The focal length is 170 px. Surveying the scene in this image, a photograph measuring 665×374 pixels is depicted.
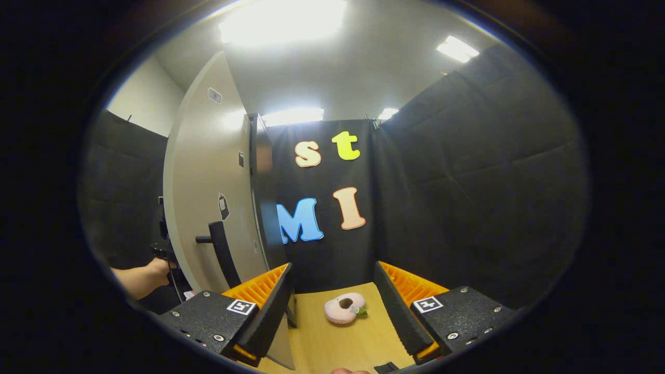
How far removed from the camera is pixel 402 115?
88.3 cm

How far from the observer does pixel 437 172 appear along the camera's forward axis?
2.257ft

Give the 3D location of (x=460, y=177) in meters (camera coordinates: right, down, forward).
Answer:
(0.543, -0.063, 0.561)

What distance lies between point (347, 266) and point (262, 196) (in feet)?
2.364

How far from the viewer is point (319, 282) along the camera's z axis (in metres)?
0.862

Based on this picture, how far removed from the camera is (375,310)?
51.8 cm

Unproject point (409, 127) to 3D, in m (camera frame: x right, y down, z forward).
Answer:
(0.448, -0.427, 0.849)

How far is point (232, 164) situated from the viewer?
12.85 inches

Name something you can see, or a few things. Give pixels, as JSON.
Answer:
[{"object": "swung-out cabinet door", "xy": [207, 198]}]

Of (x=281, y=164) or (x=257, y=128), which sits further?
(x=281, y=164)

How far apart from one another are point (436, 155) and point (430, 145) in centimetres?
7.1

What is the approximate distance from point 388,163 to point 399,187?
0.677 feet

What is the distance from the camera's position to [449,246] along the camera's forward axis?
23.24 inches

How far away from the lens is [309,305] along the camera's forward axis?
0.616 metres

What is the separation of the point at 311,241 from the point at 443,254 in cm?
74.1

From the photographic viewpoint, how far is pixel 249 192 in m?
0.434

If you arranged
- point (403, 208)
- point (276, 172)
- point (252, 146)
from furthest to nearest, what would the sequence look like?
point (276, 172) → point (403, 208) → point (252, 146)
